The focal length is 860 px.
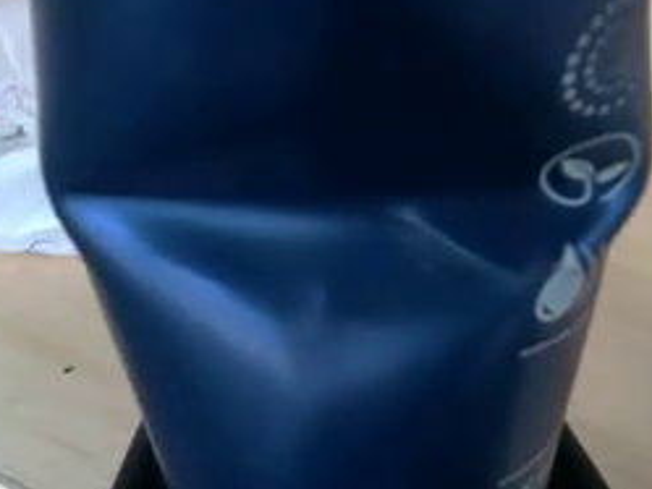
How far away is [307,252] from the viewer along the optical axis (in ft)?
0.16

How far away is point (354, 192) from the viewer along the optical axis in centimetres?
5.0

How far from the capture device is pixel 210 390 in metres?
0.05

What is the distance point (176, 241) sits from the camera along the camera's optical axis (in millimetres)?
51

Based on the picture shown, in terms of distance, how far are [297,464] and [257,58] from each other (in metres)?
0.03

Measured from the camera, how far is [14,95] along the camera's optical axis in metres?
0.47

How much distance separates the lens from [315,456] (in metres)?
0.06

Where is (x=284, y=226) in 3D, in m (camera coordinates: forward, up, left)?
(0.050, 0.001, 0.002)

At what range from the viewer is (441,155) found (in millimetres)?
51

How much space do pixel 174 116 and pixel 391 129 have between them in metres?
0.01

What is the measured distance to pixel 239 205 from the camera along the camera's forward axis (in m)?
0.05

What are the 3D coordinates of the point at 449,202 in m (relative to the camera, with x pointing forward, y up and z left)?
(0.051, 0.002, -0.007)

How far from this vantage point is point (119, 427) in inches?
10.86

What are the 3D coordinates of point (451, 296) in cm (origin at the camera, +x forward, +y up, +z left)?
(5.1, -0.3, -0.7)
